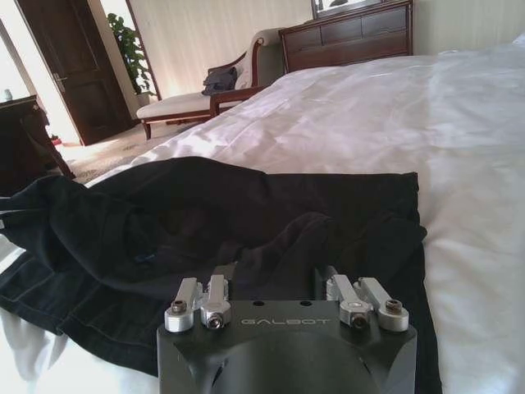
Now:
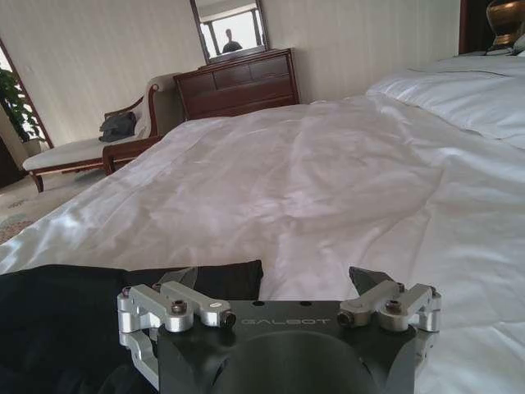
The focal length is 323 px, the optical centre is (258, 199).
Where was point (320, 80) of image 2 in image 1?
[441, 37]
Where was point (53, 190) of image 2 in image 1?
[159, 138]
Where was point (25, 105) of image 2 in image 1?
[140, 60]
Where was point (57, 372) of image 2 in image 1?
[212, 243]
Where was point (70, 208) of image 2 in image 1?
[195, 132]
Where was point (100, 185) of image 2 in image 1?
[217, 118]
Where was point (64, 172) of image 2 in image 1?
[168, 123]
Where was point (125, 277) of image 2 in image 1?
[267, 177]
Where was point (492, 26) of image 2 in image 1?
out of view
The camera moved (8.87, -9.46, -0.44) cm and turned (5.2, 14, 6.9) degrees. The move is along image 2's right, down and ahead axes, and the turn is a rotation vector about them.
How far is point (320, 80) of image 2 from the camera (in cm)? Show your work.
In image 1: (441, 37)
Lens distortion: small
Corrected for the turn = (441, 37) rotated by (-5.2, -14, -6.9) degrees = (327, 71)
Shift in y = 71 - 80 = -9 px, too small to triangulate
Depth by eye ≈ 338.9 cm
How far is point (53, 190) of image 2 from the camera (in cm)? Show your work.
In image 1: (159, 138)
Lens distortion: small
Corrected for the turn = (159, 138) rotated by (-5.2, -14, -6.9) degrees = (60, 181)
Shift in y = 181 - 190 = -9 px, too small to triangulate
Depth by eye ≈ 360.8 cm
